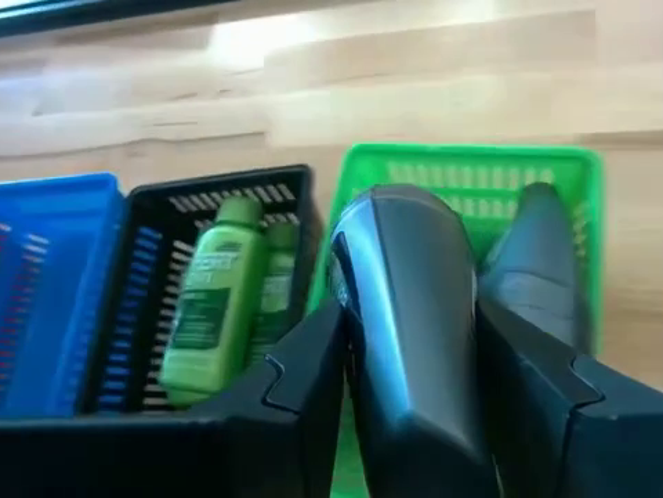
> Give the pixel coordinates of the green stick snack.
I don't see any green stick snack in this image.
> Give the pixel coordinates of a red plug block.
I don't see the red plug block anywhere in the frame.
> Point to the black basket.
<209, 194>
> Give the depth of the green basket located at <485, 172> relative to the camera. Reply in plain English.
It's 20.0 centimeters away.
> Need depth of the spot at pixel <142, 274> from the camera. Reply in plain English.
Roughly 25.6 centimeters.
